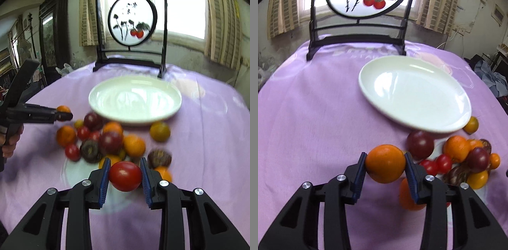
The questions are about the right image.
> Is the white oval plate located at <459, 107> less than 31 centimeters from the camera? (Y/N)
Y.
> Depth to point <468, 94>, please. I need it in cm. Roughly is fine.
30 centimeters.
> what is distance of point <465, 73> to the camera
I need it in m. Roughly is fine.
0.39 meters or so.
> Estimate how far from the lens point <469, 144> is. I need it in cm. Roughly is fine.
Close to 15 centimeters.
